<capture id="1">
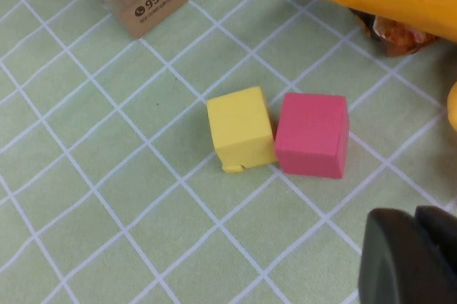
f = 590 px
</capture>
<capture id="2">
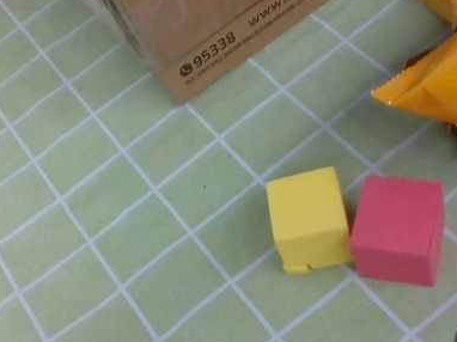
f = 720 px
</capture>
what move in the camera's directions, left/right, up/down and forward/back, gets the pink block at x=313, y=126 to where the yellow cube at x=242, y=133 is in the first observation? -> Left: 38mm, down: 5mm, forward: 14mm.
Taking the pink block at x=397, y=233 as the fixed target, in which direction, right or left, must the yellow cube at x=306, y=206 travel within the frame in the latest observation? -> Right.
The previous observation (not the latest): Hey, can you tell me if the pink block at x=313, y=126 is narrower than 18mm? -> No.
